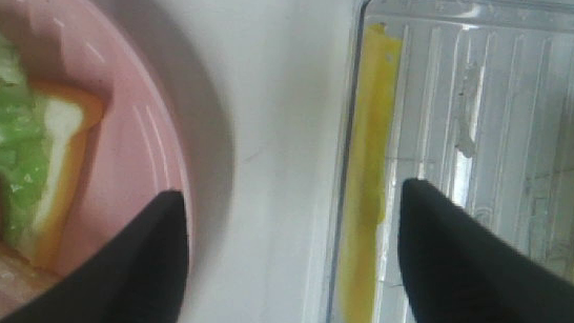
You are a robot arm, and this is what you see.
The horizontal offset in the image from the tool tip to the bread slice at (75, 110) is 7.4 cm left.
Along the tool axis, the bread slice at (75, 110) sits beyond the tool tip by 7.7 cm.
